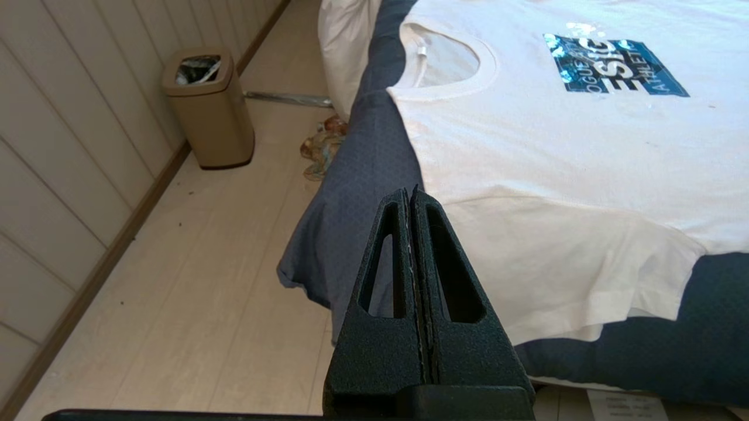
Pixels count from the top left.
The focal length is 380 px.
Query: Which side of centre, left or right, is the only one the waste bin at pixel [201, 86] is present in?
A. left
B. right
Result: A. left
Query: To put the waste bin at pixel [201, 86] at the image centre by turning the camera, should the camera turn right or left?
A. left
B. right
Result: A. left
